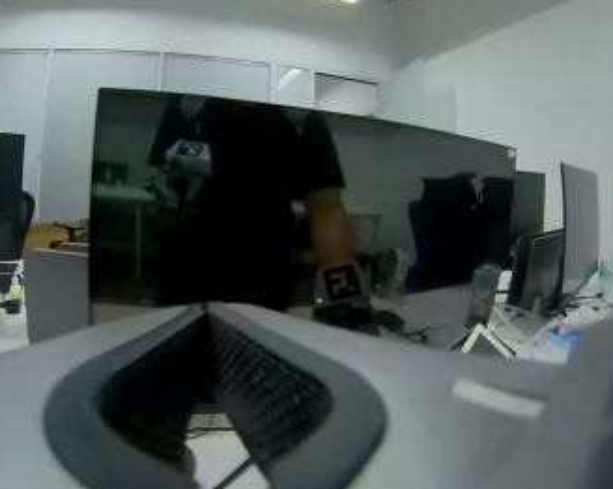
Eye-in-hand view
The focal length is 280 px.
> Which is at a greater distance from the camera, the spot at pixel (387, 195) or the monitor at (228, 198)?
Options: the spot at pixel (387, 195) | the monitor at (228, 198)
the spot at pixel (387, 195)
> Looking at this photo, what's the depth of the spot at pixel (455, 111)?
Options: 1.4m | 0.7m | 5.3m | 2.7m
2.7m
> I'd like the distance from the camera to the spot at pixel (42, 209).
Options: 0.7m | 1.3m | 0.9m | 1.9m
1.9m
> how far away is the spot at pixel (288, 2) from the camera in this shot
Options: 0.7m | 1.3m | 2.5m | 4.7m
2.5m
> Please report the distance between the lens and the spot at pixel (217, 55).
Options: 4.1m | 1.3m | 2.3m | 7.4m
2.3m
